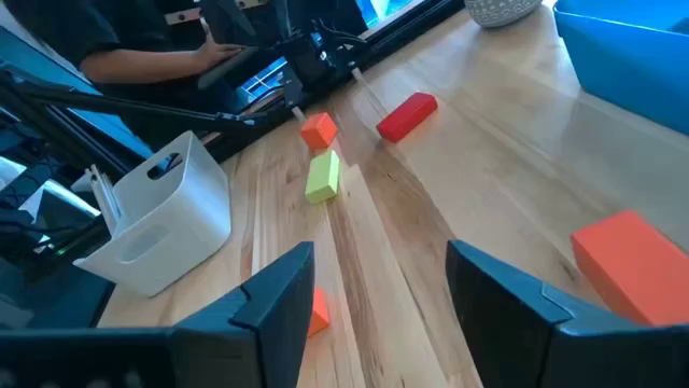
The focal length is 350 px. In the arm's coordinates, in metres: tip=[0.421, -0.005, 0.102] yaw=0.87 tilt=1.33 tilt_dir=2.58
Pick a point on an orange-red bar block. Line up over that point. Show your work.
Orange-red bar block: pixel (321, 327)
Where the gripper would land: below the picture
Error right in the picture ≈ -0.091 m
Error up in the picture ≈ 0.058 m
Picture right, in the arm's axes = (cos(yaw), sin(yaw)) = (cos(0.87), sin(0.87)) = (0.645, 0.764)
Picture up, in the arm's axes = (-sin(yaw), cos(yaw)) = (-0.764, 0.645)
Move = error right × picture right + error up × picture up = -0.091 × (0.645, 0.764) + 0.058 × (-0.764, 0.645) = (-0.103, -0.032) m
New position = tip + move = (0.421, -0.005) + (-0.103, -0.032) = (0.318, -0.037) m
Distance to move = √((-0.103)² + (-0.032)²) = 0.108 m
Lined up already (within 0.02 m)? 0.108 ≥ 0.02, so no
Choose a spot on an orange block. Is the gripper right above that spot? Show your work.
Orange block: pixel (319, 128)
Where the gripper would land: below the picture
Error right in the picture ≈ -0.090 m
Error up in the picture ≈ 0.291 m
Picture right, in the arm's axes = (cos(yaw), sin(yaw)) = (cos(0.87), sin(0.87)) = (0.645, 0.764)
Picture up, in the arm's axes = (-sin(yaw), cos(yaw)) = (-0.764, 0.645)
Move = error right × picture right + error up × picture up = -0.090 × (0.645, 0.764) + 0.291 × (-0.764, 0.645) = (-0.280, 0.119) m
New position = tip + move = (0.421, -0.005) + (-0.280, 0.119) = (0.141, 0.114) m
Distance to move = √((-0.280)² + 0.119²) = 0.304 m
Lined up (within 0.02 m)? 0.304 ≥ 0.02, so no
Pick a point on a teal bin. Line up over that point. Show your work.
Teal bin: pixel (626, 36)
Where the gripper would land: below the picture
Error right in the picture ≈ 0.143 m
Error up in the picture ≈ 0.134 m
Picture right, in the arm's axes = (cos(yaw), sin(yaw)) = (cos(0.87), sin(0.87)) = (0.645, 0.764)
Picture up, in the arm's axes = (-sin(yaw), cos(yaw)) = (-0.764, 0.645)
Move = error right × picture right + error up × picture up = 0.143 × (0.645, 0.764) + 0.134 × (-0.764, 0.645) = (-0.010, 0.196) m
New position = tip + move = (0.421, -0.005) + (-0.010, 0.196) = (0.411, 0.191) m
Distance to move = √((-0.010)² + 0.196²) = 0.196 m
Lined up already (within 0.02 m)? 0.196 ≥ 0.02, so no
